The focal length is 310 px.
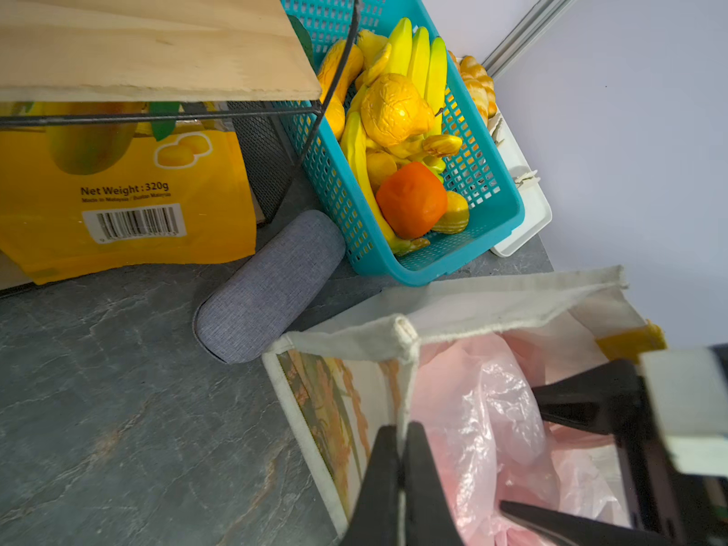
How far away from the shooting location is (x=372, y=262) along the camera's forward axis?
11.72 inches

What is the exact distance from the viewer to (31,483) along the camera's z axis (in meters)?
0.210

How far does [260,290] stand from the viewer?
0.275 meters

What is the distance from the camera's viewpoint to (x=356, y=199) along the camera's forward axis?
0.259 meters

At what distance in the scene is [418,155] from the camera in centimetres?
38.0

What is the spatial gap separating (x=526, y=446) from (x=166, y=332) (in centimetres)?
27.2

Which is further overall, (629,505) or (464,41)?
(464,41)

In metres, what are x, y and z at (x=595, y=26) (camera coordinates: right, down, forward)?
(0.428, -0.426, 0.518)

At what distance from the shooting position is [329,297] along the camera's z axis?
1.104 feet

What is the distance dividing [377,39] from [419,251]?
28.2 cm

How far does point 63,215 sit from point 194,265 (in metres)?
0.103

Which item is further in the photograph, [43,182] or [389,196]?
[389,196]

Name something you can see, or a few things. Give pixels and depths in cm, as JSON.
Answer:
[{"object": "yellow packet", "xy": [108, 198], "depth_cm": 19.7}, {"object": "grey case", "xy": [268, 283], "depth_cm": 28.0}]

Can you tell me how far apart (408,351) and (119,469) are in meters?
0.255

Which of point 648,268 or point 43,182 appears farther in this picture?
point 648,268

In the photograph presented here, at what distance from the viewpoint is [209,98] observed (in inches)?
6.23

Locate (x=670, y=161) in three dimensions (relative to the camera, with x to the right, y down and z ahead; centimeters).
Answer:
(53.9, -18.3, 48.3)

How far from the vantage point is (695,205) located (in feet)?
1.545
